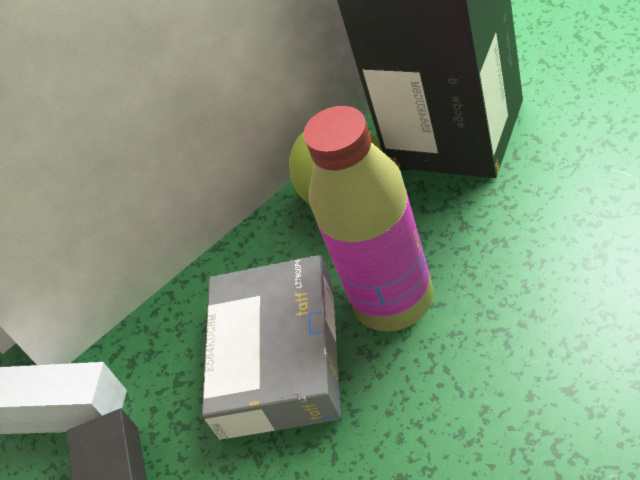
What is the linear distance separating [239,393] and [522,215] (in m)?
0.199

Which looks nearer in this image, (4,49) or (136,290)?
(4,49)

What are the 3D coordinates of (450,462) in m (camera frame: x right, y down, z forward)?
(0.065, 0.111, 0.453)

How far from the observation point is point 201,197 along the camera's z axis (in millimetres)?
564

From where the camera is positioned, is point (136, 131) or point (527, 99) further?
point (527, 99)

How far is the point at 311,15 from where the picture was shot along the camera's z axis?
1.808 feet

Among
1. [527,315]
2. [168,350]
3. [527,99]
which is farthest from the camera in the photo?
[527,99]

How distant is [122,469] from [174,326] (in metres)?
0.108

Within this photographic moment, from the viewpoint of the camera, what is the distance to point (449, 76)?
508mm

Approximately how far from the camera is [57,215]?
50.0 cm

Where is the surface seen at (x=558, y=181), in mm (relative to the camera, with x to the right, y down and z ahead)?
(145, -36, 549)

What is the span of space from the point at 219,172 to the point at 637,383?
10.74 inches

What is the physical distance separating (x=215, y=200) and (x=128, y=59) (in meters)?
0.121

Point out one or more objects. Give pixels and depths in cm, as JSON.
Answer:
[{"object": "bottle", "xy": [366, 222], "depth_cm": 44.1}]

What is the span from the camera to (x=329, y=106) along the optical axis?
0.600m

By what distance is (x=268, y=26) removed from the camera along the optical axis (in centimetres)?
53.3

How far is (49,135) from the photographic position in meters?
0.473

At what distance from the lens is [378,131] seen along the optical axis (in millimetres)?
568
